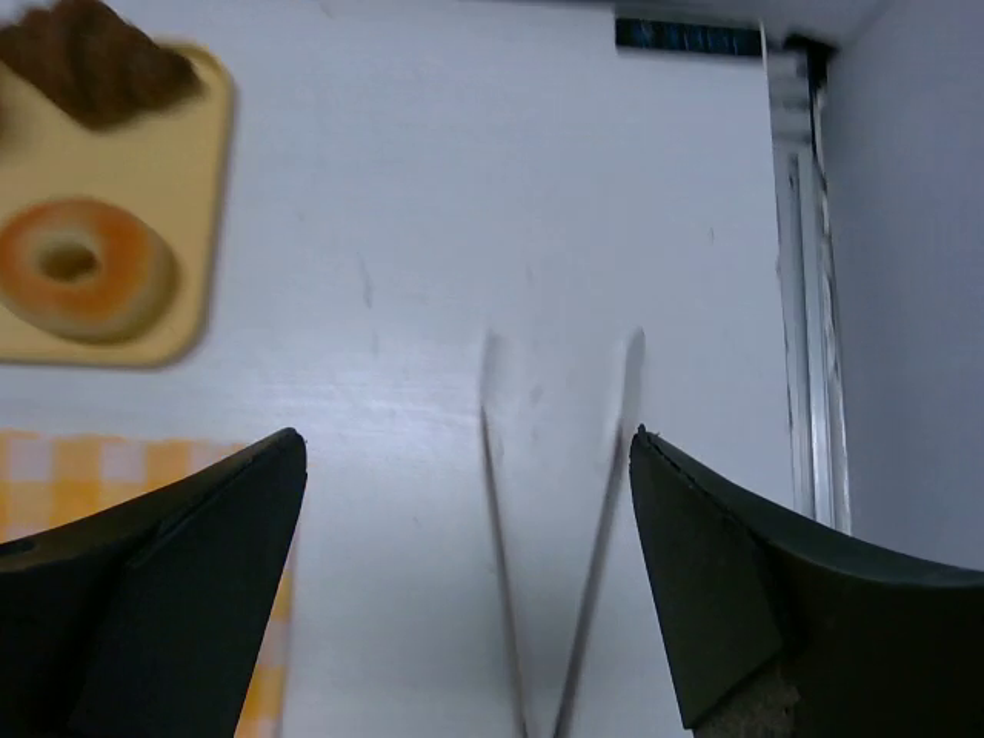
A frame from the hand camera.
Splitting the image down the middle and listing items per half, on which half's list, left or right, does the donut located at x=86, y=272 not appear?
right

Rotate the picture 90 degrees clockwise: which edge, bottom or top, is the donut now closer to?
top

